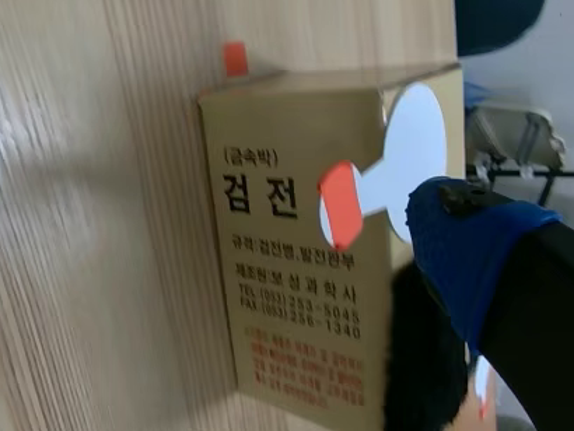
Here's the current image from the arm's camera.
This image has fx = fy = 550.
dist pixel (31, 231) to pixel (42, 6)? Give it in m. 0.09 metres
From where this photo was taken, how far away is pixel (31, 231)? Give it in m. 0.21 metres
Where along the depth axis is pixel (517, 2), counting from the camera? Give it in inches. 24 inches
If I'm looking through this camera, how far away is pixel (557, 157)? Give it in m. 2.17 metres
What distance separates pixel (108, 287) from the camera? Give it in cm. 24 centimetres
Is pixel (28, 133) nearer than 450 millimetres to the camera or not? Yes
